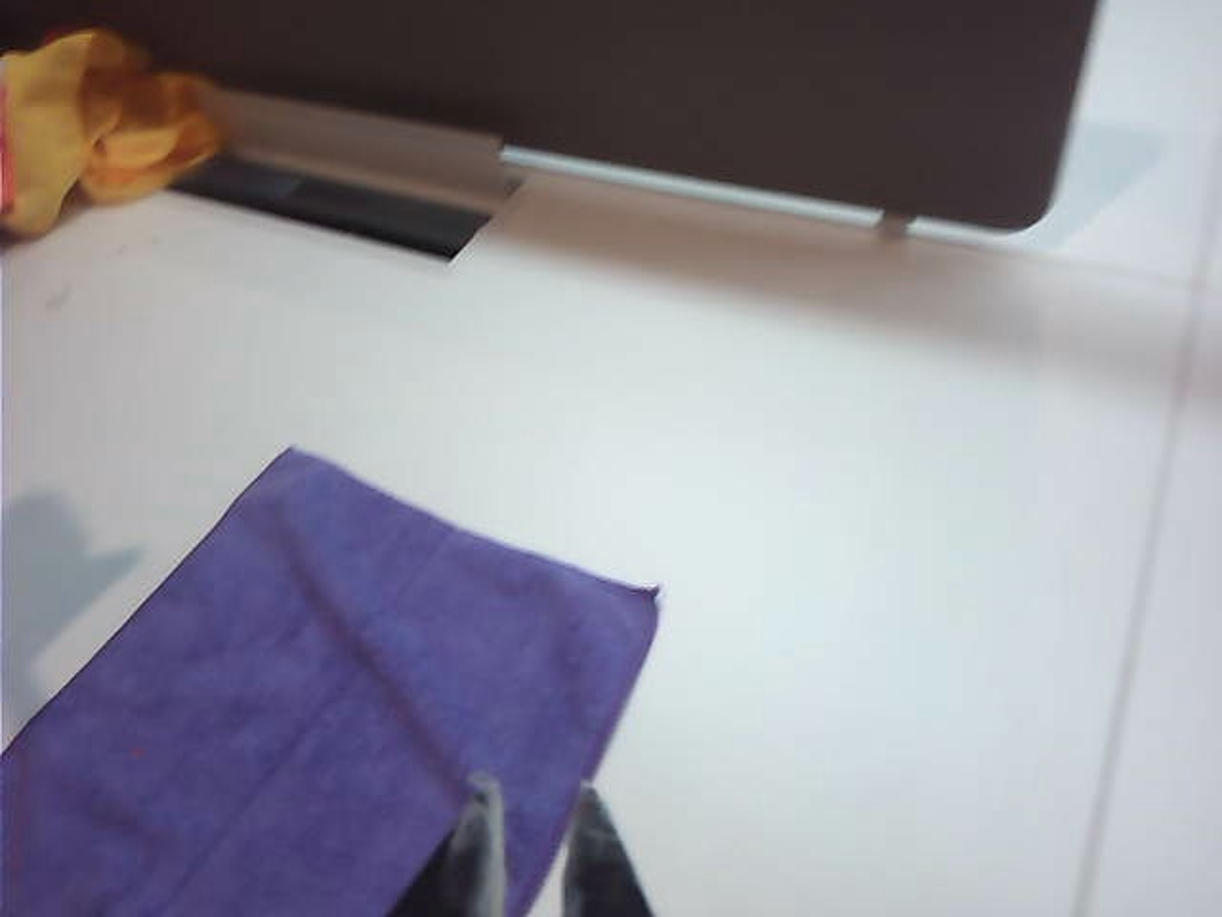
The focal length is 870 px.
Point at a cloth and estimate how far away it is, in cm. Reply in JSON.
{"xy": [325, 648], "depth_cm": 48.7}
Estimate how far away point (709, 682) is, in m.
0.44
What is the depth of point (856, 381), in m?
0.56
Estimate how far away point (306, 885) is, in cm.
40.0
